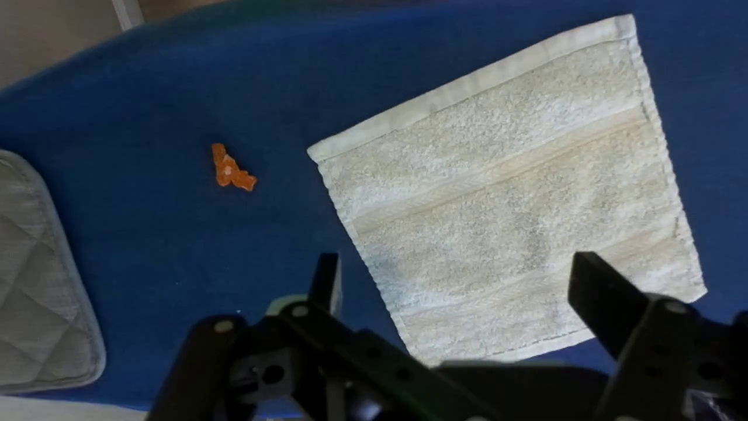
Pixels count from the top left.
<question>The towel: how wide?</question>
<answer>About 23.4 centimeters.</answer>
